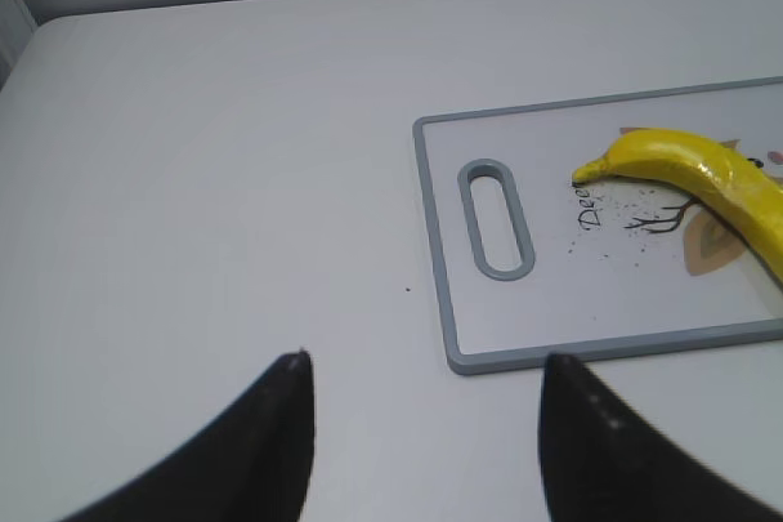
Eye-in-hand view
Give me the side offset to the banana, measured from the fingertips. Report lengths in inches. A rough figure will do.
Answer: right by 8 in
